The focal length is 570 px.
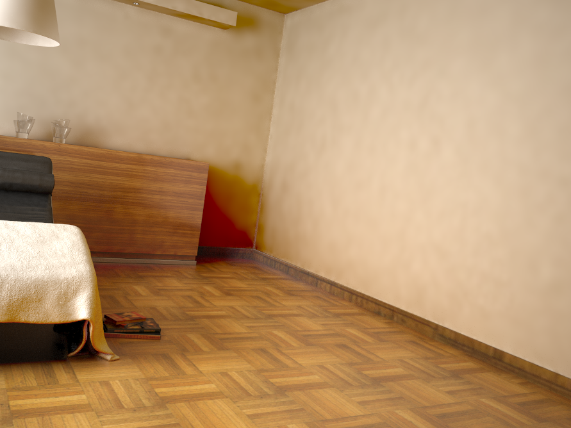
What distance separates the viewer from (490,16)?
11.1 feet

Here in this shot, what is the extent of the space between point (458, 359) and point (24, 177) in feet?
9.13

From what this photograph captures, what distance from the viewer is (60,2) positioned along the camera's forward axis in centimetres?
450

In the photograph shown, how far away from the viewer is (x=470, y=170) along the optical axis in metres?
3.46

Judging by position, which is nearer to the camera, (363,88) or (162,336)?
(162,336)

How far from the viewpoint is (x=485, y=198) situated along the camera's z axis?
335 cm

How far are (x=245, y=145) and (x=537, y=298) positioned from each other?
3.23 meters

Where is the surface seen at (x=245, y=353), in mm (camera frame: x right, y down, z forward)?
(-199, 686, 2859)

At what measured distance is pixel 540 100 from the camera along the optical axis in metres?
3.06

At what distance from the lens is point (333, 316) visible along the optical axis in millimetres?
3833

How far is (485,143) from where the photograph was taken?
3367mm

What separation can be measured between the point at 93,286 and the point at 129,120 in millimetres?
2771

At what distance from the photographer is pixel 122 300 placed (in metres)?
3.53

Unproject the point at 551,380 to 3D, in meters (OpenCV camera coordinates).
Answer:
(1.34, 0.84, 2.94)

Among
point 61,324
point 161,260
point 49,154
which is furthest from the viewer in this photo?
point 161,260

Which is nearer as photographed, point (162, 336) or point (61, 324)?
point (61, 324)

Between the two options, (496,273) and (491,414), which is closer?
(491,414)

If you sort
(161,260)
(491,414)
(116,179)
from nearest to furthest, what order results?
1. (491,414)
2. (116,179)
3. (161,260)

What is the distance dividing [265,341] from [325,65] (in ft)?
8.84

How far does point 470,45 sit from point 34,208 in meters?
2.90

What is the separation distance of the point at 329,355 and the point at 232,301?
3.45 ft

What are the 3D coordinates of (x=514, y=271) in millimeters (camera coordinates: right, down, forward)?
(1261, 316, 3157)

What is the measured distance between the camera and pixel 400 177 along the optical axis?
13.1ft
